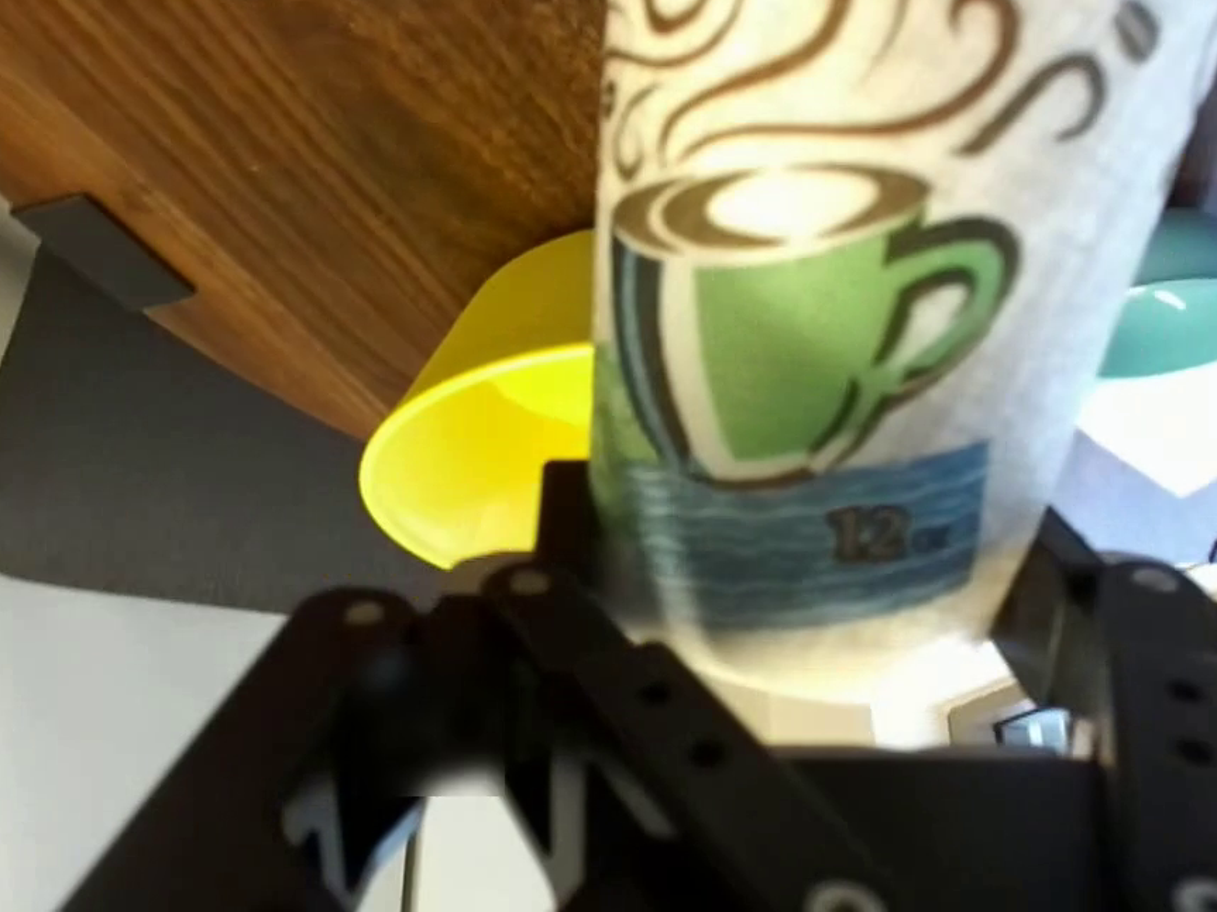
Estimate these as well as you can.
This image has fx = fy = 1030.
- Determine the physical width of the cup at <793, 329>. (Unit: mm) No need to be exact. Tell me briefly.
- The physical width of the cup at <793, 329> comes out to 43 millimeters.
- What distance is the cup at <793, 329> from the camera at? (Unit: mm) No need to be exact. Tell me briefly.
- The cup at <793, 329> appears at a camera distance of 112 millimeters.
